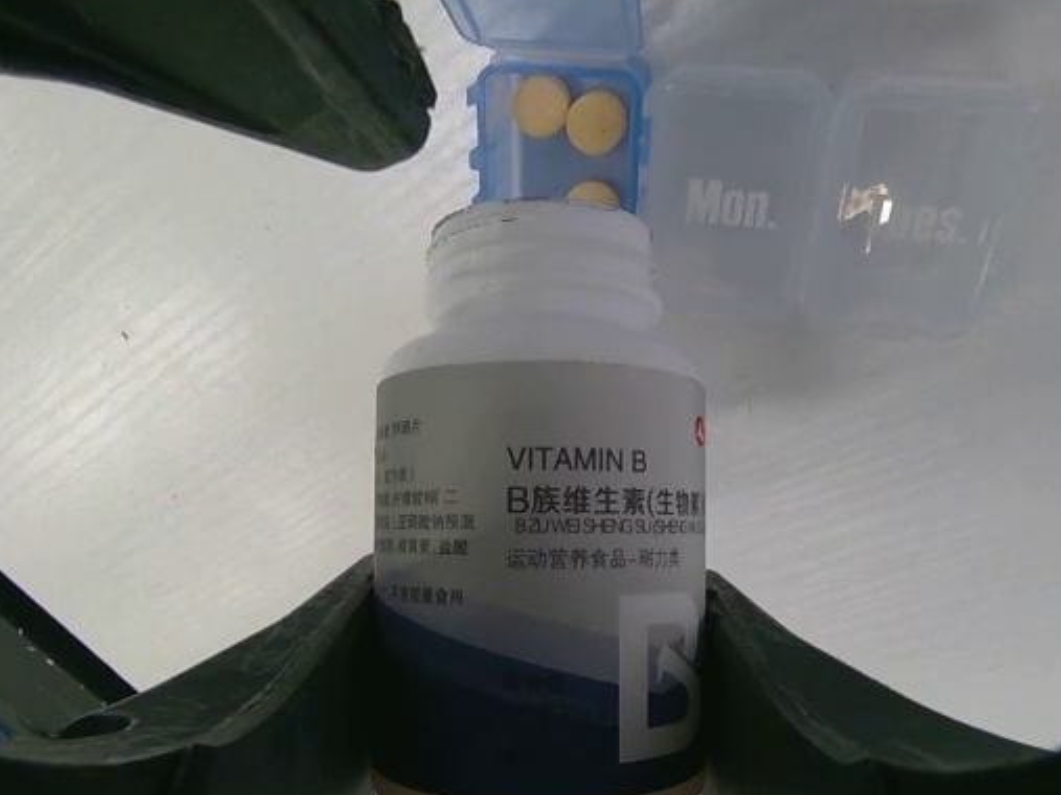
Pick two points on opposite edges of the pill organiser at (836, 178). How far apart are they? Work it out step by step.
True size ≈ 8.6 cm
Edges: (468, 92), (992, 246)
Size in pixels = √((992 − 468)² + (246 − 92)²) = 546 px
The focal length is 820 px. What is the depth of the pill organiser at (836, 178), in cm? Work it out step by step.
Depth = focal length × true size / size in pixels = 820 × 8.6 / 546 = 12.9 cm
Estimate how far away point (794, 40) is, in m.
0.134
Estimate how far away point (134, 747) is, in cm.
6.5
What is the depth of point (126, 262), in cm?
18.4
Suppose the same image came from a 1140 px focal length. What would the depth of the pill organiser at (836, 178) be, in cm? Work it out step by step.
Depth = focal length × true size / size in pixels = 1140 × 8.6 / 546 = 18.0 cm
